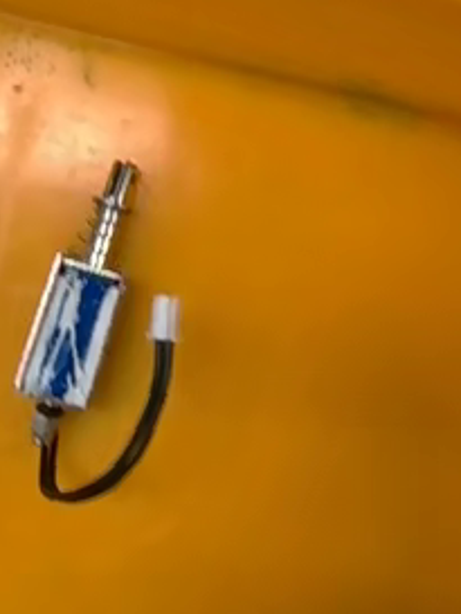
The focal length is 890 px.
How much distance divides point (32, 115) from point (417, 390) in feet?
0.35

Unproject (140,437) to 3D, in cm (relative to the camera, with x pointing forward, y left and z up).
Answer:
(20.1, 2.0, -2.9)

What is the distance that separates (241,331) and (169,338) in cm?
1.6

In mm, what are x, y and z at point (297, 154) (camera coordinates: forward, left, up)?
(200, -15, 35)

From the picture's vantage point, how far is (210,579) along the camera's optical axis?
0.663 ft

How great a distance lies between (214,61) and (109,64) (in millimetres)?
24

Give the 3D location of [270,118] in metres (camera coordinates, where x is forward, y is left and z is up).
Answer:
(0.200, -0.009, 0.043)

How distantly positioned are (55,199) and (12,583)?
86mm

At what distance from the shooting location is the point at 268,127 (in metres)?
0.20

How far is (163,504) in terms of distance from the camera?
0.661ft

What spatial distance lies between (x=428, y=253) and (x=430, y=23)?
0.07m

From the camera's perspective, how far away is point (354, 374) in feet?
0.66

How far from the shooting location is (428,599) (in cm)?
20.4

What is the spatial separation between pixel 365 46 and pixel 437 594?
124 mm

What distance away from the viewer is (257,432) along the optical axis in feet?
0.66

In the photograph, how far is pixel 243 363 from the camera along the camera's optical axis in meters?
0.20

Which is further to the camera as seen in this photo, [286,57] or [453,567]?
[453,567]

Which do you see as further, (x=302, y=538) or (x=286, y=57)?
(x=302, y=538)

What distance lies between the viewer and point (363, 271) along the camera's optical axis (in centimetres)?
20.1

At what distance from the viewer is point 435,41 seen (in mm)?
154
